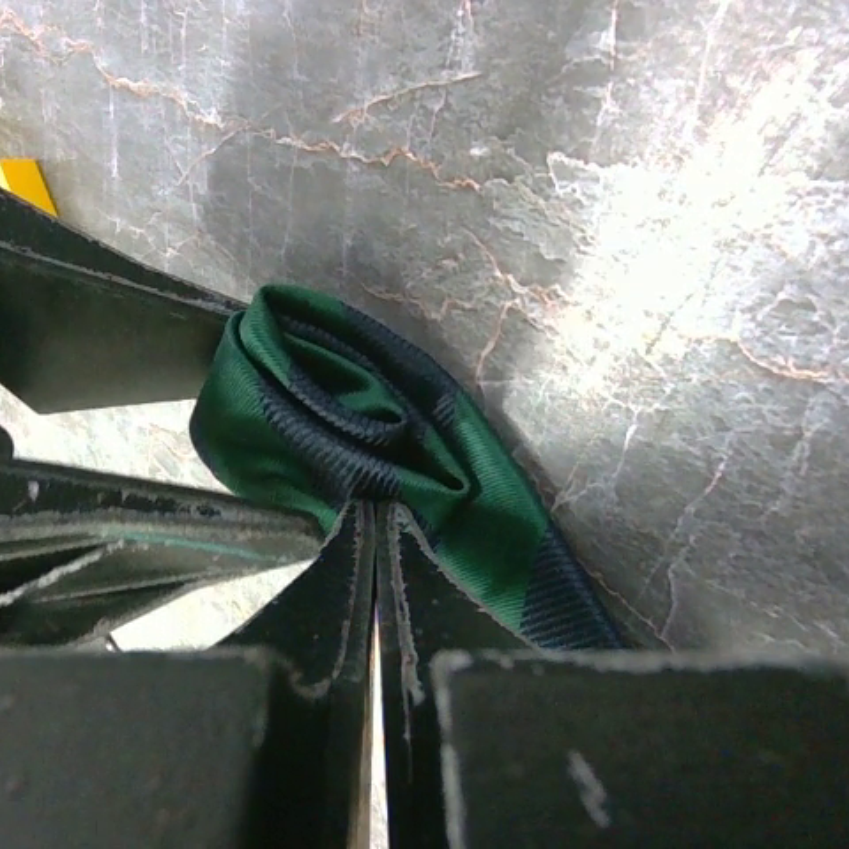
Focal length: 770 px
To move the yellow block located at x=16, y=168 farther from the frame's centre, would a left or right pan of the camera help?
right
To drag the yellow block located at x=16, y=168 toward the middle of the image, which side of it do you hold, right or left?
right
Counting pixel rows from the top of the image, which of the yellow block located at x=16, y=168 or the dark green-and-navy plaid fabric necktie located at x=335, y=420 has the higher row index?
the dark green-and-navy plaid fabric necktie
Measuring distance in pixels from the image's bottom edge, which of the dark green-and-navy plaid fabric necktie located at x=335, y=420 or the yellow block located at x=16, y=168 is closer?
the dark green-and-navy plaid fabric necktie
